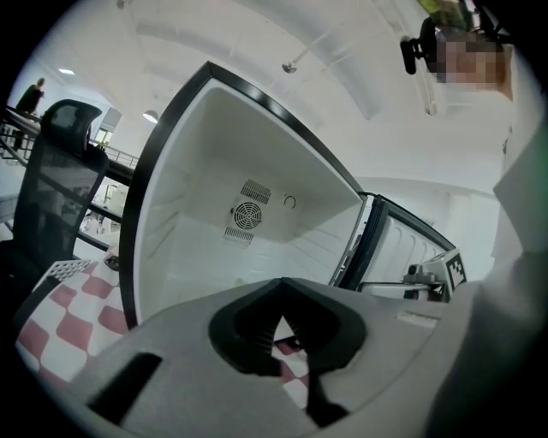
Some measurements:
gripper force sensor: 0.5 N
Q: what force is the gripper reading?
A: The gripper force sensor reads 0.5 N.
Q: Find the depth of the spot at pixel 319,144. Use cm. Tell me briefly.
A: Approximately 19.4 centimetres.
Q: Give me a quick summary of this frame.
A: A wrist or gripper camera looks into an open, empty-looking white mini fridge with a dark frame, with an office chair on the left and a person with a blurred face at the upper right.
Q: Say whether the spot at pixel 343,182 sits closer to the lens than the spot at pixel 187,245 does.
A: yes
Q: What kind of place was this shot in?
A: indoor office-like space
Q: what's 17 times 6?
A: 17 times 6 is 102.
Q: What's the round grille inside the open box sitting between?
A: two slotted vents
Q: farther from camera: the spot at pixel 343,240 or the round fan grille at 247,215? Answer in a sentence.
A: The farther one is the round fan grille at 247,215.
